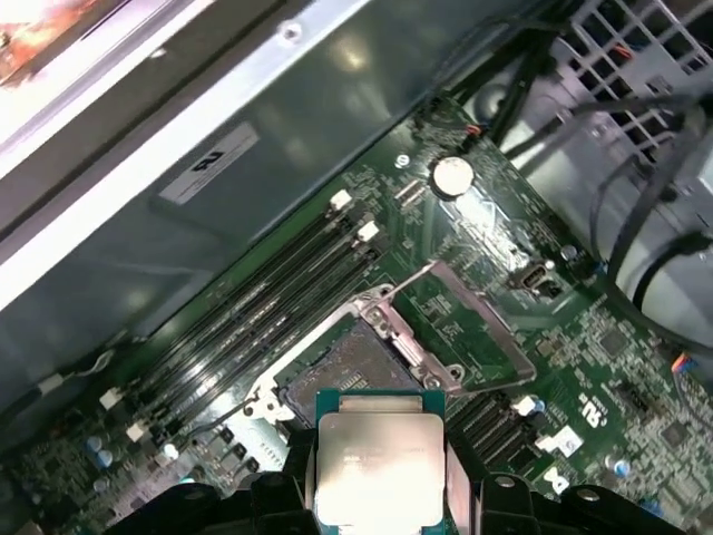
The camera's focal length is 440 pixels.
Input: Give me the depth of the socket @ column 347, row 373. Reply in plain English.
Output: About 22.8 centimeters from the camera.
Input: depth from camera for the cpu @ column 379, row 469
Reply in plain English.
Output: The cpu @ column 379, row 469 sits about 14.8 centimeters away.
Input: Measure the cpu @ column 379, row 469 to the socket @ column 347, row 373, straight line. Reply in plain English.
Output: 8.2 centimeters or so.
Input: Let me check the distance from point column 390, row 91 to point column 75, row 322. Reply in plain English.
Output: Around 15.0 centimeters, point to point.
